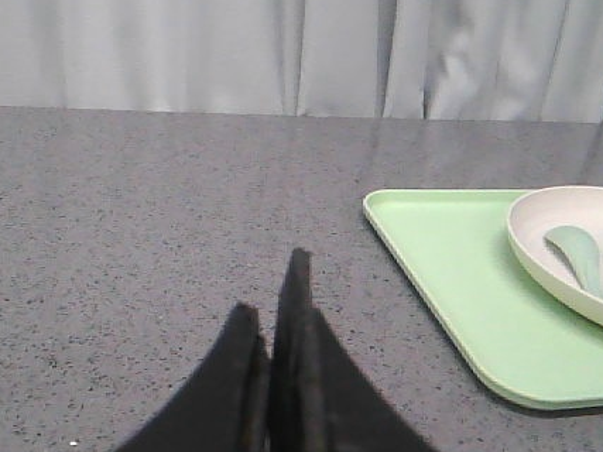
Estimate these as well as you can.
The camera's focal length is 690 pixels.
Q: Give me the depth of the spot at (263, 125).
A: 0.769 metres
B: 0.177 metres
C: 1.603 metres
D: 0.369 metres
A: A
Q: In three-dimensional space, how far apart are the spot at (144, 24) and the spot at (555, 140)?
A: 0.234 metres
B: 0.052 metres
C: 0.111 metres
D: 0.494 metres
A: D
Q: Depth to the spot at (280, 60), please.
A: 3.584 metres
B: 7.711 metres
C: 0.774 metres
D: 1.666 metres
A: C
